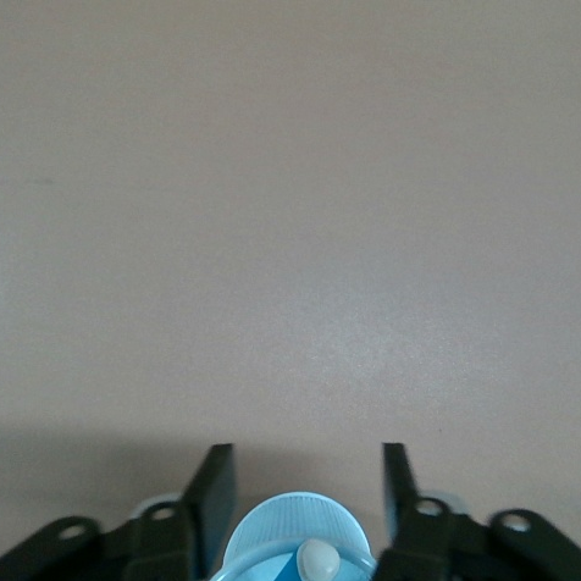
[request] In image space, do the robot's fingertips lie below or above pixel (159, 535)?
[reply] above
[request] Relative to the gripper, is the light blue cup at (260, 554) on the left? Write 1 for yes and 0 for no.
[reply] 1
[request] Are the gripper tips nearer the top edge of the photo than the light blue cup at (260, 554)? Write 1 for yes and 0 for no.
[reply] 1
